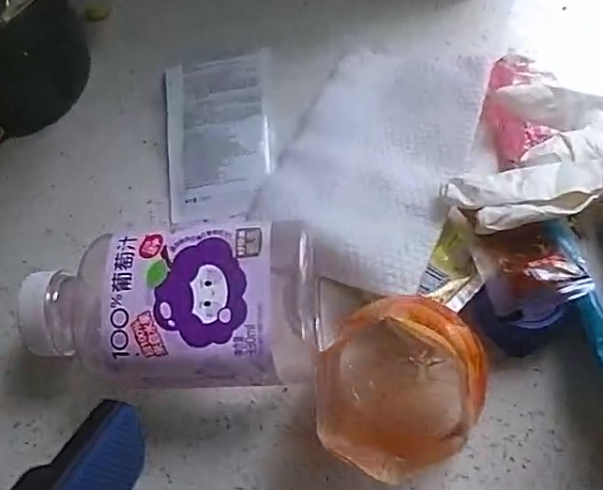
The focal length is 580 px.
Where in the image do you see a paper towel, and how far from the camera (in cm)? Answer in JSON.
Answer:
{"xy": [383, 160], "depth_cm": 28.2}

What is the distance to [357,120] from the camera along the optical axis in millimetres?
304

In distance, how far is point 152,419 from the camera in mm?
246

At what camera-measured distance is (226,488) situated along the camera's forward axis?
229 mm

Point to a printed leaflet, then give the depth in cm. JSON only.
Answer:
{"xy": [218, 130], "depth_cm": 30.4}

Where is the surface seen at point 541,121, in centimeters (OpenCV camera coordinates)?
(12.7, -6.6, 27.9)

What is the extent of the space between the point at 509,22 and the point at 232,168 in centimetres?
20.7

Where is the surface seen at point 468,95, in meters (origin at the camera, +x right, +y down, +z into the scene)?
(0.087, -0.079, 0.283)

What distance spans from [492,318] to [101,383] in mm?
185

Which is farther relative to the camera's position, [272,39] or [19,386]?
[272,39]

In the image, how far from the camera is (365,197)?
266 mm

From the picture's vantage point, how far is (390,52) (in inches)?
13.02

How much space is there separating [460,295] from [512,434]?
67 millimetres

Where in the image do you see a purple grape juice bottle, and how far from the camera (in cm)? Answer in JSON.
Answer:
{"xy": [177, 305], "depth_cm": 21.5}

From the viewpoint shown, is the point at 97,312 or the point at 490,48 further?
the point at 490,48

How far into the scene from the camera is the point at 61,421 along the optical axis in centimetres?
24.9

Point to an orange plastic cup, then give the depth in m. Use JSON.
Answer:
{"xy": [400, 399], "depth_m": 0.183}

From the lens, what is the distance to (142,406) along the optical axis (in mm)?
249

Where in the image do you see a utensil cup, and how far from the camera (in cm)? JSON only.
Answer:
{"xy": [27, 55], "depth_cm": 28.5}

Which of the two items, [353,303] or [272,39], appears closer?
[353,303]

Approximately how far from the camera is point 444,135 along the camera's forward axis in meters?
0.282

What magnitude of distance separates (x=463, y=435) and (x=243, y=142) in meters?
0.190

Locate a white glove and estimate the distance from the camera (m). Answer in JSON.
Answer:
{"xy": [571, 167], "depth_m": 0.247}
